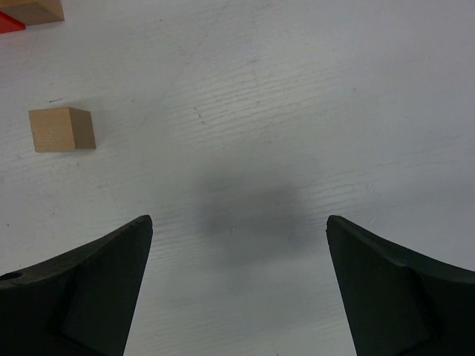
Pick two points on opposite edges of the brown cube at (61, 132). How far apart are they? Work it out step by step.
Real span ≈ 2.5 cm
Opposite edges: (59, 108), (64, 151)
Span in pixels = √((64 - 59)² + (151 - 108)²) = 43 px
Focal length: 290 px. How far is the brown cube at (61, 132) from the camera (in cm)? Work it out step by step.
Distance = focal length · real span / span in pixels = 290 · 2.5 / 43 = 16.9 cm
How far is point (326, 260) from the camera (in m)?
0.196
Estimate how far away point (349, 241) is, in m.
0.119
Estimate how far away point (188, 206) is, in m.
0.195
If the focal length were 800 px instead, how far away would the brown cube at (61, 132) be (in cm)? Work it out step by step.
Distance = focal length · real span / span in pixels = 800 · 2.5 / 43 = 46.5 cm
